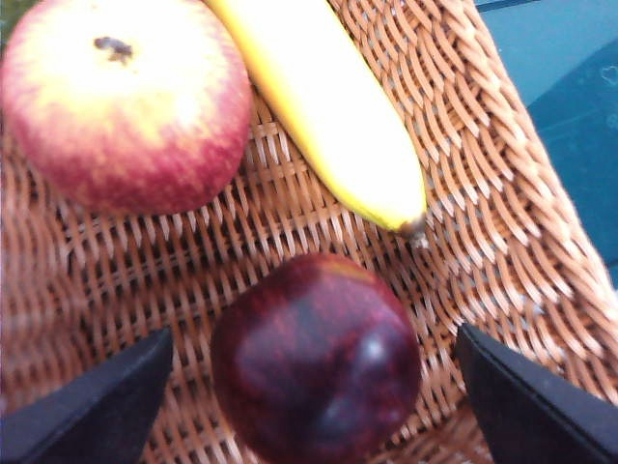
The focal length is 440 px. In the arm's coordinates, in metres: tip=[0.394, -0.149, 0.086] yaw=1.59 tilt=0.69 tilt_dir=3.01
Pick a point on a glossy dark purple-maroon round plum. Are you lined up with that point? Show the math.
Glossy dark purple-maroon round plum: at (316, 359)
Going straight down, the gripper lands at: (319, 338)
Offset right in the image ~ -0.003 m
Offset up in the image ~ -0.007 m
Image right, in the arm's axes = (cos(yaw), sin(yaw)) = (cos(1.59), sin(1.59)) = (-0.019, 1.000)
Image up, in the arm's axes = (-sin(yaw), cos(yaw)) = (-1.000, -0.019)
Move = offset right * image right + offset up * image up = -0.003 * (-0.019, 1.000) + (-0.007) * (-1.000, -0.019) = (0.007, -0.003) m
Target = tip + move = (0.394, -0.149) + (0.007, -0.003) = (0.401, -0.152) m
Distance to move = sqrt(0.007**2 + (-0.003)**2) = 0.008 m
Lined up (within 0.02 m)? 0.008 < 0.02, so yes
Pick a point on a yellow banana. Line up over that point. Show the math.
Yellow banana: at (323, 116)
Going straight down, the gripper lands at: (319, 338)
Offset right in the image ~ 0.003 m
Offset up in the image ~ 0.074 m
Image right, in the arm's axes = (cos(yaw), sin(yaw)) = (cos(1.59), sin(1.59)) = (-0.019, 1.000)
Image up, in the arm's axes = (-sin(yaw), cos(yaw)) = (-1.000, -0.019)
Move = offset right * image right + offset up * image up = 0.003 * (-0.019, 1.000) + 0.074 * (-1.000, -0.019) = (-0.074, 0.002) m
Target = tip + move = (0.394, -0.149) + (-0.074, 0.002) = (0.320, -0.147) m
Distance to move = sqrt((-0.074)**2 + 0.002**2) = 0.074 m
Lined up to begin with (within 0.02 m)? 0.074 >= 0.02, so no
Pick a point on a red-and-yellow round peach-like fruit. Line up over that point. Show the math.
Red-and-yellow round peach-like fruit: at (124, 101)
Going straight down, the gripper lands at: (319, 338)
Offset right in the image ~ -0.052 m
Offset up in the image ~ 0.056 m
Image right, in the arm's axes = (cos(yaw), sin(yaw)) = (cos(1.59), sin(1.59)) = (-0.019, 1.000)
Image up, in the arm's axes = (-sin(yaw), cos(yaw)) = (-1.000, -0.019)
Move = offset right * image right + offset up * image up = -0.052 * (-0.019, 1.000) + 0.056 * (-1.000, -0.019) = (-0.055, -0.053) m
Target = tip + move = (0.394, -0.149) + (-0.055, -0.053) = (0.339, -0.202) m
Distance to move = sqrt((-0.055)**2 + (-0.053)**2) = 0.076 m
Lined up to begin with (within 0.02 m)? 0.076 >= 0.02, so no
